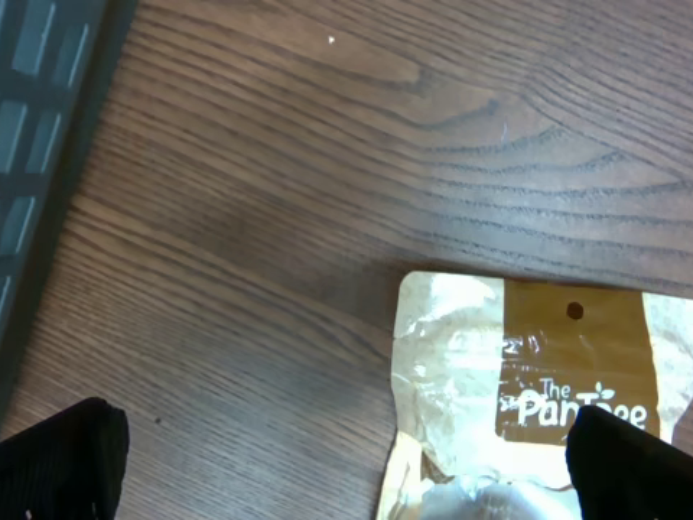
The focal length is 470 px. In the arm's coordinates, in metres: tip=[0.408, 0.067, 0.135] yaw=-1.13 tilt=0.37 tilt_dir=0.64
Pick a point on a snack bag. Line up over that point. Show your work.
Snack bag: pixel (605, 383)
Where the gripper would land: (360, 302)
Error right in the picture ≈ 0.102 m
Error up in the picture ≈ -0.025 m
Picture right, in the arm's axes = (cos(yaw), sin(yaw)) = (cos(-1.13), sin(-1.13)) = (0.427, -0.904)
Picture up, in the arm's axes = (-sin(yaw), cos(yaw)) = (0.904, 0.427)
Move = error right × picture right + error up × picture up = 0.102 × (0.427, -0.904) + (-0.025) × (0.904, 0.427) = (0.021, -0.103) m
Goal = tip + move = (0.408, 0.067) + (0.021, -0.103) = (0.429, -0.036) m
Length of the move = √(0.021² + (-0.103)²) = 0.105 m
Lined up already (within 0.02 m)? 0.105 ≥ 0.02, so no
